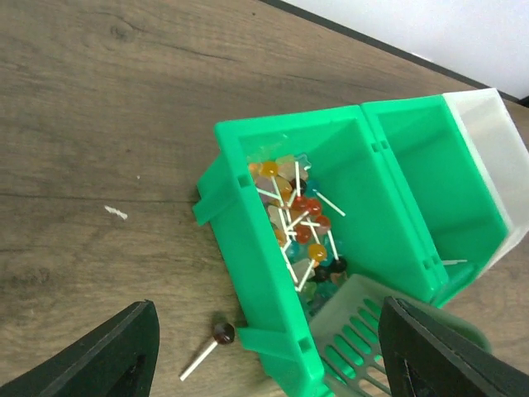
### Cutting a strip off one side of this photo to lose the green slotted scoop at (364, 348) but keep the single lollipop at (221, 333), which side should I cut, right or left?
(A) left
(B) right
(B) right

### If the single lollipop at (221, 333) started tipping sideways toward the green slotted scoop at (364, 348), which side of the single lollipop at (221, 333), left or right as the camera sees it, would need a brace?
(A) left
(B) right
(B) right

